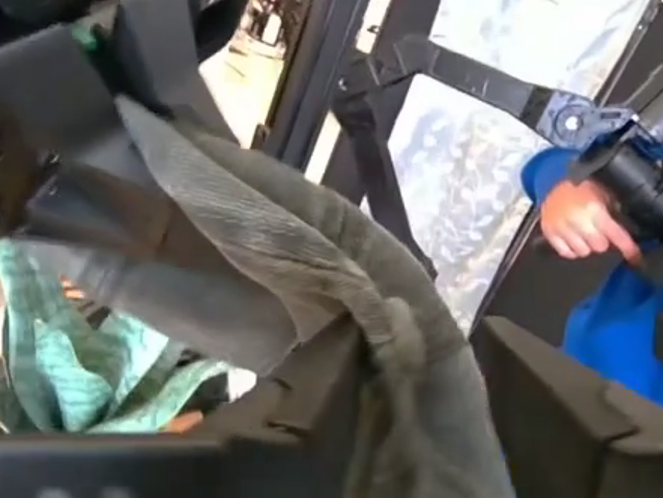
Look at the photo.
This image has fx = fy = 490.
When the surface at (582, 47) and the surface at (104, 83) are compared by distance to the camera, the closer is the surface at (104, 83).
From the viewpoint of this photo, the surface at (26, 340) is 277 mm away.
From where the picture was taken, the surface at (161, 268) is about 140 mm away.
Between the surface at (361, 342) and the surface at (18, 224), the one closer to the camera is the surface at (361, 342).
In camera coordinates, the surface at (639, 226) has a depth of 500 mm.
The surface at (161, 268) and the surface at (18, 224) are 36 mm apart.
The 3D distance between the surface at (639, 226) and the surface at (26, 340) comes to 553 mm.
